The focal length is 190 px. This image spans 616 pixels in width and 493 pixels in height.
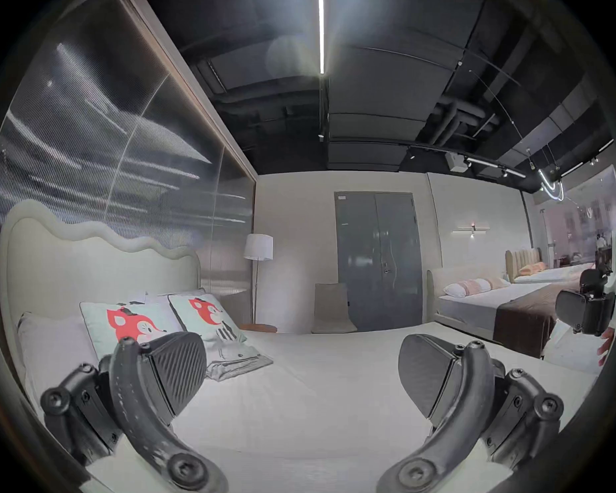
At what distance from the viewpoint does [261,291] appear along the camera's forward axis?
2851 mm

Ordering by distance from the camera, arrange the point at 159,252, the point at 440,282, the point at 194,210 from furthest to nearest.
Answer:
the point at 440,282 > the point at 194,210 > the point at 159,252

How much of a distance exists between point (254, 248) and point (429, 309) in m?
2.855

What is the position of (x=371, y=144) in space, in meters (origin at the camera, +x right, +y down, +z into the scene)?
(0.940, -1.516, 2.448)

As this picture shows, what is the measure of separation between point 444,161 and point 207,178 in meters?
4.353

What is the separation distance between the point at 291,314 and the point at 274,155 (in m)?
2.861

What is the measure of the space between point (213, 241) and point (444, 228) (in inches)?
142.56

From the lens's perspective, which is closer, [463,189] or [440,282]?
[440,282]

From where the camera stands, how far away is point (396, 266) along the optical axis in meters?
2.838

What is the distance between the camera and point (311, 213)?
10.029 ft

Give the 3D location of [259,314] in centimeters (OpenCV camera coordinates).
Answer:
(-76.2, 106.6, 277.6)

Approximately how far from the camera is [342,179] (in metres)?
3.129

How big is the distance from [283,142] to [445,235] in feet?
11.629

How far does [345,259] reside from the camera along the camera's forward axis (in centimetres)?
291.0

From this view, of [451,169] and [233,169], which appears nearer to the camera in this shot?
[233,169]

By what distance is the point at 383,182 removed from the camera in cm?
307.2

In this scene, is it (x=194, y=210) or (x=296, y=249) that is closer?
(x=194, y=210)

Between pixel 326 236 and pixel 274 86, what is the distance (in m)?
2.453

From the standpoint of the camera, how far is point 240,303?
236.0cm

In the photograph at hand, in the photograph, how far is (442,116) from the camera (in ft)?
7.422

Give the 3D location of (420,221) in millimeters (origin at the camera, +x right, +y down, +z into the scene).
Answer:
(1960, -437, 2916)

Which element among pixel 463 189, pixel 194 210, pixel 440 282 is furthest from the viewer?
pixel 463 189

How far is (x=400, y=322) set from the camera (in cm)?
269.6
